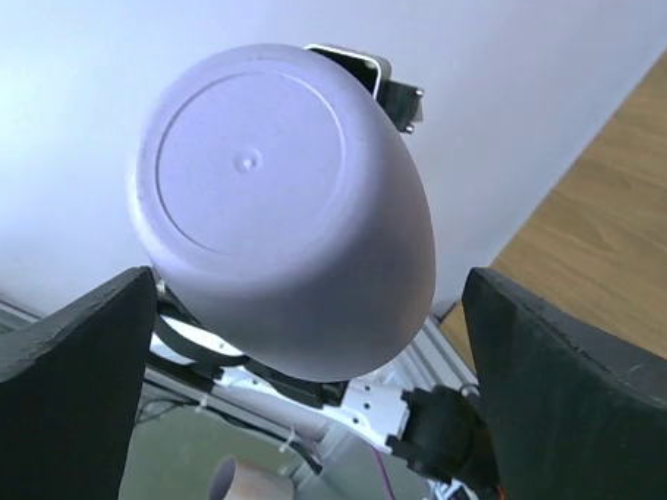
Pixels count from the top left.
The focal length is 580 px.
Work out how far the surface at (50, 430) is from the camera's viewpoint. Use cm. about 9.3cm
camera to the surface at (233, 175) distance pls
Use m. about 0.122m
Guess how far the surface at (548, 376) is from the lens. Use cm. about 10.3cm
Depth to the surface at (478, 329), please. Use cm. about 14.3cm
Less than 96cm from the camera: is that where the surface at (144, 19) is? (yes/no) yes
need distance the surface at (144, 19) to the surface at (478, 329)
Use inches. about 25.3in
